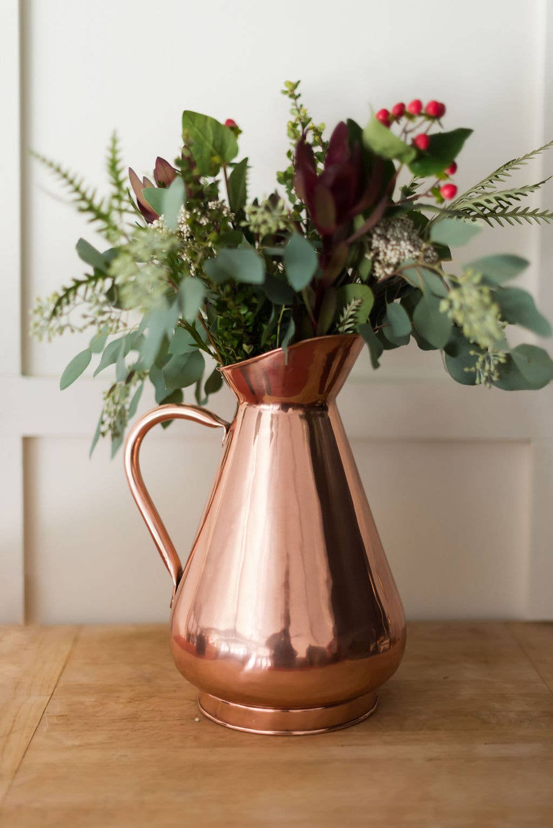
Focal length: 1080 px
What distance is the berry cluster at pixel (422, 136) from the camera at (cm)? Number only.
73.9
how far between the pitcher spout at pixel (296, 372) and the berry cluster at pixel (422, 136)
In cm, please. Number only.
19.7
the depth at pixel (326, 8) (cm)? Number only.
108.3
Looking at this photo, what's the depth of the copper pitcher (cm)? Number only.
82.7
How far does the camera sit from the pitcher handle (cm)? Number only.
91.3
